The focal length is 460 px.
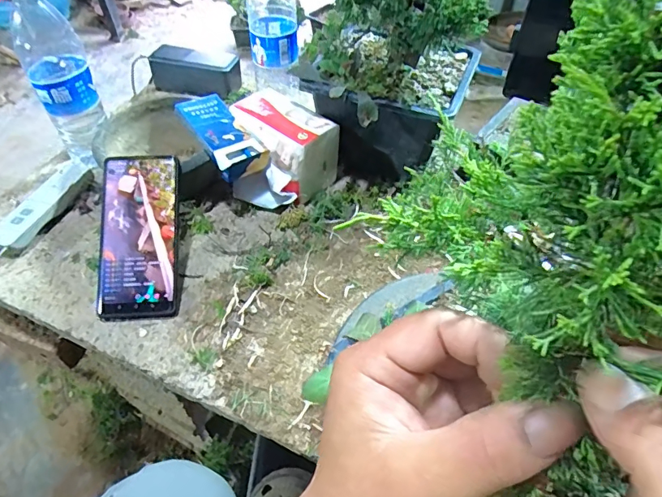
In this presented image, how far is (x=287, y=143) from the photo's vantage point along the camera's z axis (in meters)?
0.507

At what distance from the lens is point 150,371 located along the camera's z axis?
0.425 m

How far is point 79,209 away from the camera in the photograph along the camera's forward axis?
1.782 feet

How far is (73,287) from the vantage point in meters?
0.479

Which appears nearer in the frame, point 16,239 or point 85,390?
point 16,239

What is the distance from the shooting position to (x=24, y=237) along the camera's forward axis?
1.653ft

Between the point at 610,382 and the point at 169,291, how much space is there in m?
0.395

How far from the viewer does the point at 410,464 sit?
15.9 centimetres

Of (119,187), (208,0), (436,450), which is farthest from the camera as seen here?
(208,0)

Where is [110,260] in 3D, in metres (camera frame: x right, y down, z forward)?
(-0.220, 0.012, 0.458)

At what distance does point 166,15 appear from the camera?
2.073 metres

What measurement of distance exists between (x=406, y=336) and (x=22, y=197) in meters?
0.548

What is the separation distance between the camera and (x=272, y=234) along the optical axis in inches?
20.83

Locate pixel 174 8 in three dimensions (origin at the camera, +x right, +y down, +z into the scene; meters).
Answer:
(-0.720, -1.099, 2.099)

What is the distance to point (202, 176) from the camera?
53.8 centimetres

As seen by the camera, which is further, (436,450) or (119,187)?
(119,187)

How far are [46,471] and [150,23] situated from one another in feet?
5.870

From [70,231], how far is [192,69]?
310 millimetres

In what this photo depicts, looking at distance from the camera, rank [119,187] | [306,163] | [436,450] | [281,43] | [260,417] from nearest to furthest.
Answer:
[436,450] → [260,417] → [119,187] → [306,163] → [281,43]

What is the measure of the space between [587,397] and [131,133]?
0.570 metres

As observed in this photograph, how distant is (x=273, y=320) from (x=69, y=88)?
1.138ft

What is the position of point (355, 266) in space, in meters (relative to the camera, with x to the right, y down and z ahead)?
(0.027, 0.020, 0.497)

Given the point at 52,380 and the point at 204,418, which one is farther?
the point at 52,380
